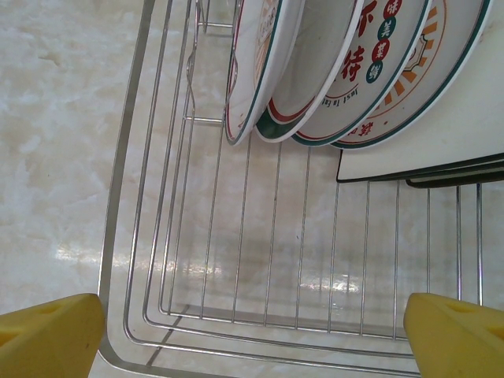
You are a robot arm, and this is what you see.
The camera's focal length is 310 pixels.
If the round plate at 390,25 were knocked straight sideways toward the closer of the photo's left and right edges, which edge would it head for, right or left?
right
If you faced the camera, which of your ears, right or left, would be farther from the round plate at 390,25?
right
